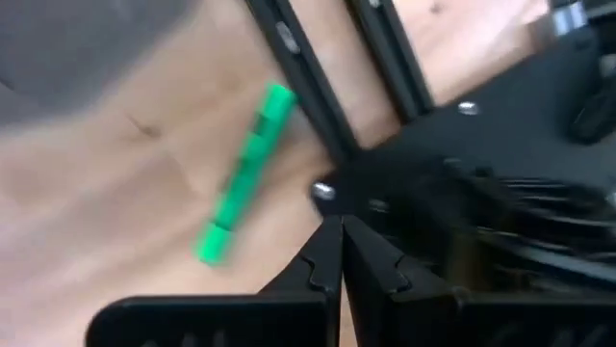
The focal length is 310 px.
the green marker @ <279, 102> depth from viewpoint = 19.2 centimetres
